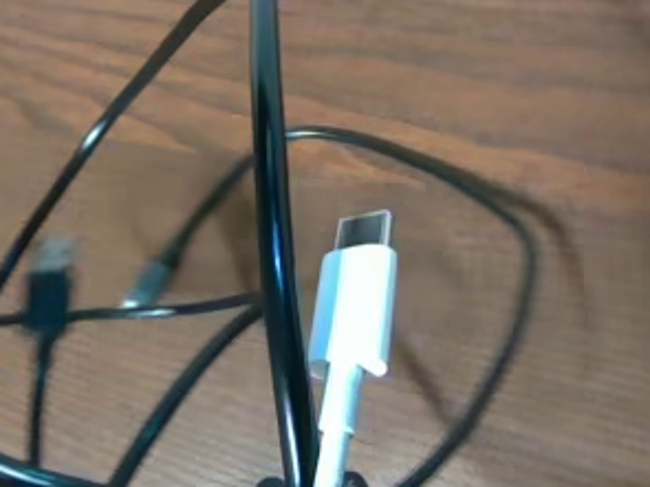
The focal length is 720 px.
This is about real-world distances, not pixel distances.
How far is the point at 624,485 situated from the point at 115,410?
194mm

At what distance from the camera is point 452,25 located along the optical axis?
11.57 inches

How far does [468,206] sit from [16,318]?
0.675 feet

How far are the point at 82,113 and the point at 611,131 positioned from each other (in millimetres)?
232

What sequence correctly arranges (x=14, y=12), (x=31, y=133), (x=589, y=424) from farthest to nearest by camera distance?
(x=14, y=12)
(x=31, y=133)
(x=589, y=424)

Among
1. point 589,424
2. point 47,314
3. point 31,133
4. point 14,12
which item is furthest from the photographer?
point 14,12

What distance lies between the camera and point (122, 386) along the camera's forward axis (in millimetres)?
293

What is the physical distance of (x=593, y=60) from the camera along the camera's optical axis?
27.2 cm

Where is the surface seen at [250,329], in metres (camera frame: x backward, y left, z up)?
(-0.283, 0.030, -0.035)

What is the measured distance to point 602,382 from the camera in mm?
239

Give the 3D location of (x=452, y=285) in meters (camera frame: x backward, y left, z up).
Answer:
(-0.264, -0.047, -0.016)

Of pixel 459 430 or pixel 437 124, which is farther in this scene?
pixel 437 124

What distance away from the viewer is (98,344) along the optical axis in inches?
11.91

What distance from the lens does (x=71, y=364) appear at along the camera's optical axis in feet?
0.996

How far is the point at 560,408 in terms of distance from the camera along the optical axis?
24.1 centimetres

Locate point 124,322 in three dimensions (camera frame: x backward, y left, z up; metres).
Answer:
(-0.301, 0.086, -0.034)

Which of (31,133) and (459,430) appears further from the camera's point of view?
(31,133)

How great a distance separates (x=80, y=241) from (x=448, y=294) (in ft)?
0.547

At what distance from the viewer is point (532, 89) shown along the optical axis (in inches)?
10.88

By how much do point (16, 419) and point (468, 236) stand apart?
20.8 centimetres

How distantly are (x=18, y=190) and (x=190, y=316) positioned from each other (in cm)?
11.7

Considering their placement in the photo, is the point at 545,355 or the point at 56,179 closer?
the point at 545,355

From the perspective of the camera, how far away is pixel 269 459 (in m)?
0.265
